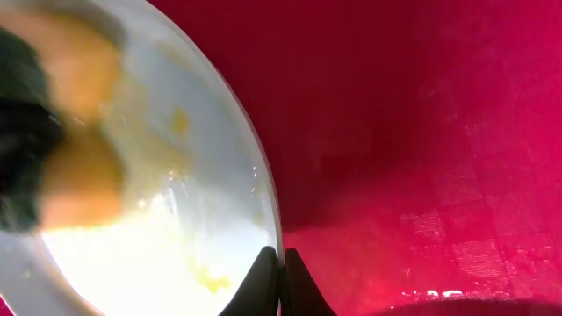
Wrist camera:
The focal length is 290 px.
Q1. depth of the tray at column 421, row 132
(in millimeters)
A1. 90

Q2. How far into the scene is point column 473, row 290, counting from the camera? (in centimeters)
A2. 9.4

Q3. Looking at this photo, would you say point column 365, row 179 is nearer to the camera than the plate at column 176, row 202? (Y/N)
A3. Y

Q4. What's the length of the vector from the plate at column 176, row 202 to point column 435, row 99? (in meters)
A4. 0.103

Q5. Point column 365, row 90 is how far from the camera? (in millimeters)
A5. 93

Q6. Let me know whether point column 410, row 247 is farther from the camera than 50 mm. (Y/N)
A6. Y

